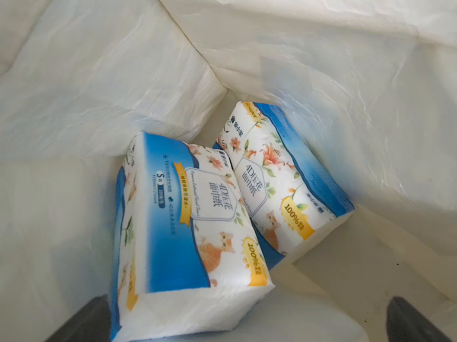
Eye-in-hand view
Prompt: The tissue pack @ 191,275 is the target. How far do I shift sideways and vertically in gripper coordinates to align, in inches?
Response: 1.5 in to the left, 2.3 in down

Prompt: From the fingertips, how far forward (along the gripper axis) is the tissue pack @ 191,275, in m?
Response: 0.065 m

